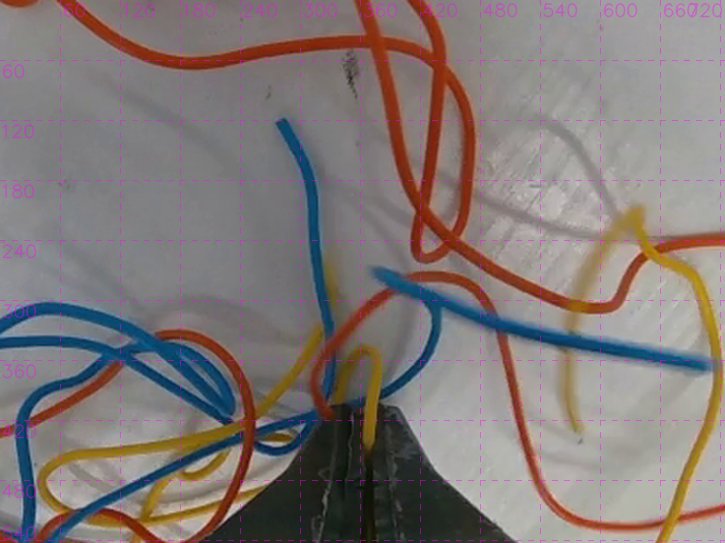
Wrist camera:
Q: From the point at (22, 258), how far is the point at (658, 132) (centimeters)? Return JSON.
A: {"estimate_cm": 11.3}
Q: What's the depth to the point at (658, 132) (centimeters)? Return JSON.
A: {"estimate_cm": 13.5}
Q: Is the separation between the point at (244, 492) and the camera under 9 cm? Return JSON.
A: {"estimate": false}
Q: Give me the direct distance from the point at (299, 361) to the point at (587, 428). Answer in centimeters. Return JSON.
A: {"estimate_cm": 6.3}
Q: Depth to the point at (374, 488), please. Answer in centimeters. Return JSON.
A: {"estimate_cm": 9.8}
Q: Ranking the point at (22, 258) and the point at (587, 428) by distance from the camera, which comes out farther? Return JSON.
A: {"estimate": "point at (587, 428)"}
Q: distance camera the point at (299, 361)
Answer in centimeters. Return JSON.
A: {"estimate_cm": 14.7}
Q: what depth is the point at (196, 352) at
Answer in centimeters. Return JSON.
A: {"estimate_cm": 14.4}
